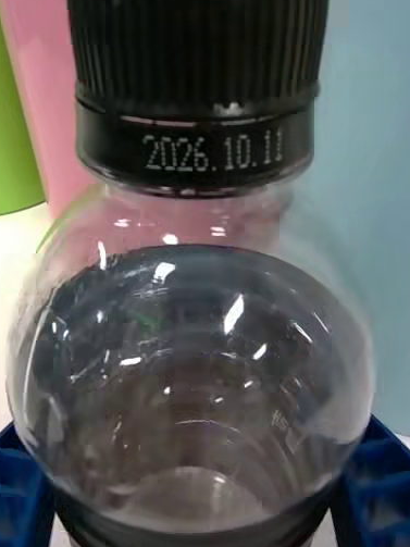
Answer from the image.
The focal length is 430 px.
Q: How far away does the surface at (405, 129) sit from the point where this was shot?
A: Looks like 128 mm.
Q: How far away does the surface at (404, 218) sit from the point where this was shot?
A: Looks like 143 mm.
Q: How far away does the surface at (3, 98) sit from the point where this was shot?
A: Looks like 284 mm.
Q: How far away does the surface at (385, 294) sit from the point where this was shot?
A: Looks like 163 mm.
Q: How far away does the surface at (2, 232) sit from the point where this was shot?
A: Looks like 321 mm.
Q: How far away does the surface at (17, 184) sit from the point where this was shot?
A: Looks like 328 mm.
